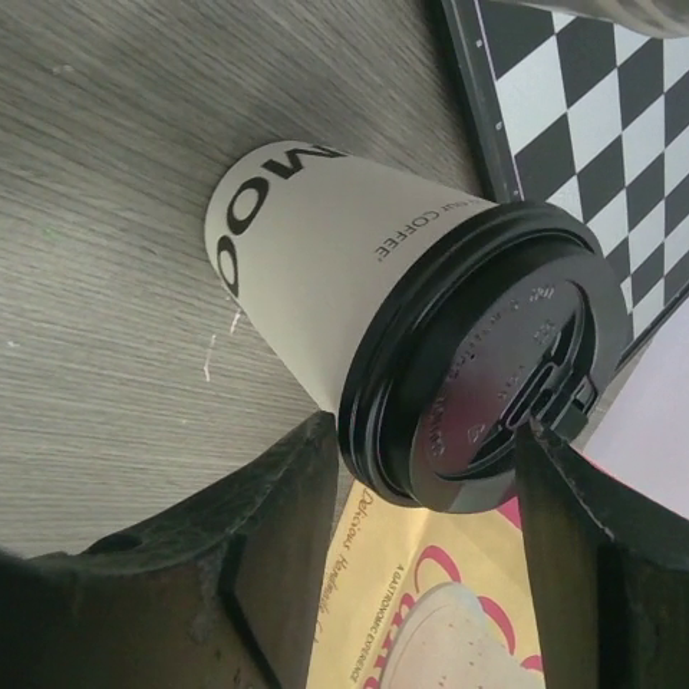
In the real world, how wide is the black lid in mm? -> 78 mm
